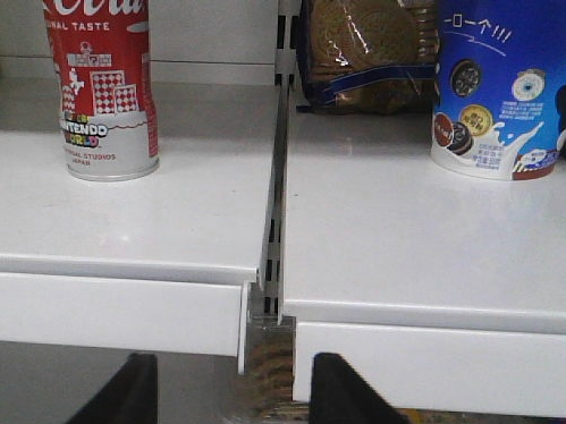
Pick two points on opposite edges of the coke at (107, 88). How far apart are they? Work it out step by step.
Real size ~ 4.6 cm
Edges: (60, 92), (149, 85)
Apparent size = sqrt((149 - 60)**2 + (92 - 85)**2) = 89 px
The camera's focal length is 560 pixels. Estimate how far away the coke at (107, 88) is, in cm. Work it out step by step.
Distance from the camera = focal length * real size / apparent size = 560 * 4.6 / 89 = 28.9 cm
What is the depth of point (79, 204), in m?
0.280
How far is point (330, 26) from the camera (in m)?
0.399
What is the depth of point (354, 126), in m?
0.399
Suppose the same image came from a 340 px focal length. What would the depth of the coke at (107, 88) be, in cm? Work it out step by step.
Distance from the camera = focal length * real size / apparent size = 340 * 4.6 / 89 = 17.6 cm
